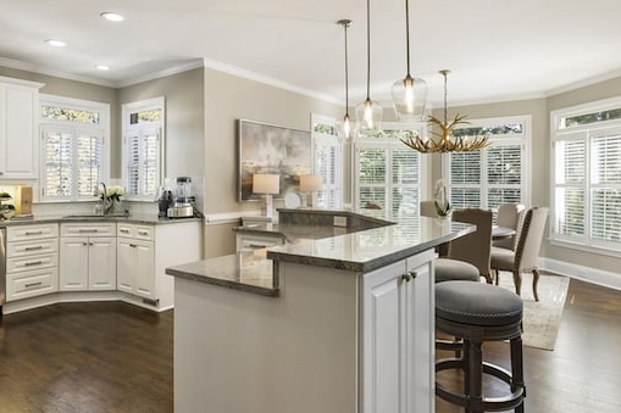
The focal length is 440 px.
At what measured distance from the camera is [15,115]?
15.4ft

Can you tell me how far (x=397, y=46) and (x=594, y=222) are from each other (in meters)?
3.80

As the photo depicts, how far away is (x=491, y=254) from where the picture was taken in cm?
489

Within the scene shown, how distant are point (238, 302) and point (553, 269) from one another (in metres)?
6.56

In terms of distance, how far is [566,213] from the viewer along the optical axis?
6.58 metres

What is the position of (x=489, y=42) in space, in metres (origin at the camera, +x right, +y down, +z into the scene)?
(1.81, -1.67, 4.58)

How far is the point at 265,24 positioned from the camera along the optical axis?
399 cm

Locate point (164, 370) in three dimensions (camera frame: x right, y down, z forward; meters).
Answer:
(-1.02, 1.15, 2.99)

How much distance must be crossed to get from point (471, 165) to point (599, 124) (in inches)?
77.2

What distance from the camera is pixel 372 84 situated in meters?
6.26

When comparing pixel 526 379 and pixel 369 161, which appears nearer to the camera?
pixel 526 379

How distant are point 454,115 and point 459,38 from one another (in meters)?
3.49

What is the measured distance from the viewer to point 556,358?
3.30 m

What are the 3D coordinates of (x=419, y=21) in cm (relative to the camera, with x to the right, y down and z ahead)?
(95, -162, 395)

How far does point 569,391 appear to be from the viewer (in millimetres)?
2740

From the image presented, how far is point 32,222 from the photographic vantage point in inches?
178

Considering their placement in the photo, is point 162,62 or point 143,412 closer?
point 143,412

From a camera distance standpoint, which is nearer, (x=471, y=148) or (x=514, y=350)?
(x=514, y=350)

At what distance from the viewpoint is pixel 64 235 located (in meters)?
4.79

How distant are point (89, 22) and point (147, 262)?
2348 mm

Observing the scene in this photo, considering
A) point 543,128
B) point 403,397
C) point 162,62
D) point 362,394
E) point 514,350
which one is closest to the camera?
point 362,394

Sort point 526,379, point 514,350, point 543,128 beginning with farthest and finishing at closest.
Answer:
1. point 543,128
2. point 526,379
3. point 514,350

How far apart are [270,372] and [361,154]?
6623 mm
